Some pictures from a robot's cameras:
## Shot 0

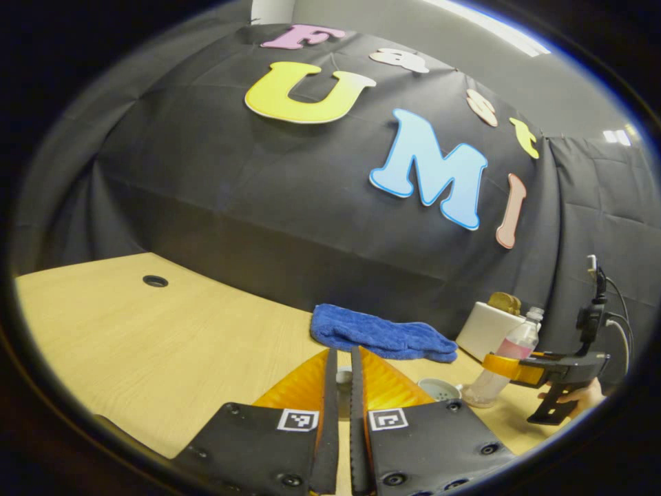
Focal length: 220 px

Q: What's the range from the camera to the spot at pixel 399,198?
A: 54.7 cm.
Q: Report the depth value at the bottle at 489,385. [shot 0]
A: 21.5 cm.
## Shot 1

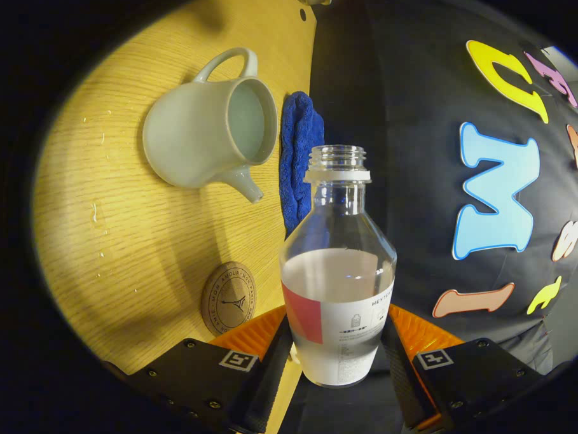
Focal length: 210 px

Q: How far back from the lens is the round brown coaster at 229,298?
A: 19.7 cm.
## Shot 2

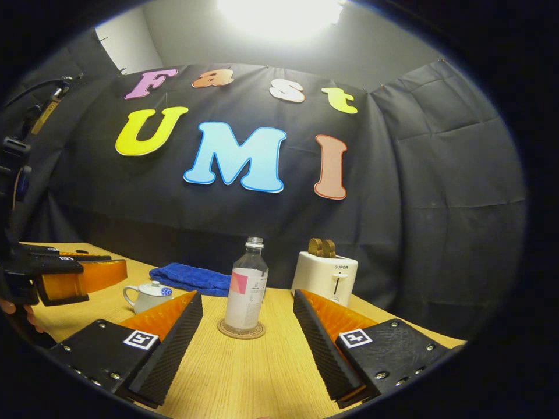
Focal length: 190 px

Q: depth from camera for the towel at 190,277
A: 43.1 cm.
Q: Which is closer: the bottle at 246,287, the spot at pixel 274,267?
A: The bottle at 246,287.
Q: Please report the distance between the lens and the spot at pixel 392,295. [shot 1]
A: 42.9 cm.
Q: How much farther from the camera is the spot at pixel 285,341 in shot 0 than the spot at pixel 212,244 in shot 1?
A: 14.6 cm.
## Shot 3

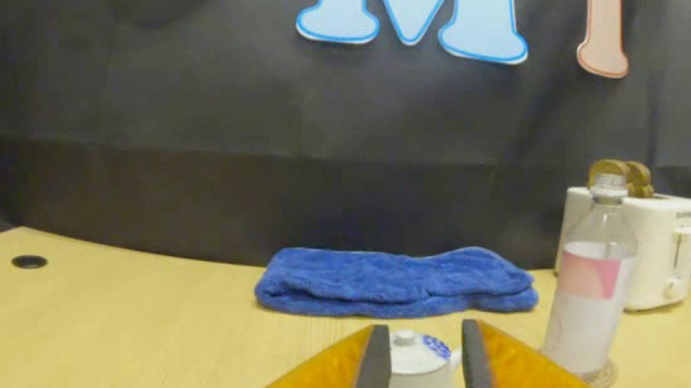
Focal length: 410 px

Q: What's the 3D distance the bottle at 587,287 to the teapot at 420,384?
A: 15.3 cm.
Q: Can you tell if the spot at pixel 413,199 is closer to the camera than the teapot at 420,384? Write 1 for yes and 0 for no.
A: 0
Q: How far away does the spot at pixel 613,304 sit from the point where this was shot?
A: 25.7 cm.
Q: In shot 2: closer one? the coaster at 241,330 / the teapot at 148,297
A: The teapot.
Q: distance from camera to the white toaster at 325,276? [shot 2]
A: 37.8 cm.
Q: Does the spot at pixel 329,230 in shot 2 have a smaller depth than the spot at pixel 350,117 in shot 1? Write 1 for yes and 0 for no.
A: 0
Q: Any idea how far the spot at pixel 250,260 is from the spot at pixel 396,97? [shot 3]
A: 36.7 cm.
